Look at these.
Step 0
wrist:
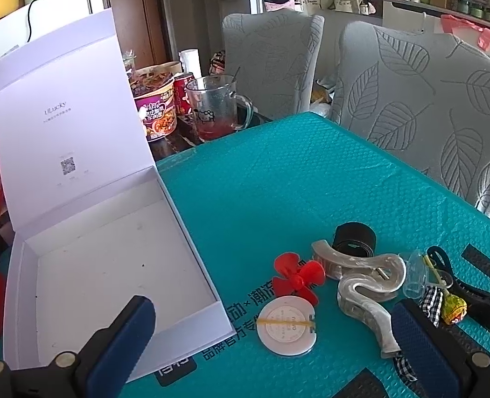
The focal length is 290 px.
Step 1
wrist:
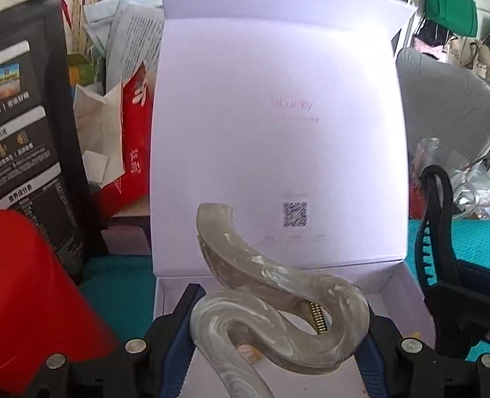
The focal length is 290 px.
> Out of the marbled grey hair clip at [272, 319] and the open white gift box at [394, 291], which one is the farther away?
the open white gift box
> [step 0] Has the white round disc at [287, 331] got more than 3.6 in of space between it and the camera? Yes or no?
yes
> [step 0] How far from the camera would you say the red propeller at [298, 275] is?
around 9.4 in
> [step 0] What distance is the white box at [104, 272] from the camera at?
around 11.6 in
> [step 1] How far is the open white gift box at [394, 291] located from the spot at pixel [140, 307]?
around 9.6 in
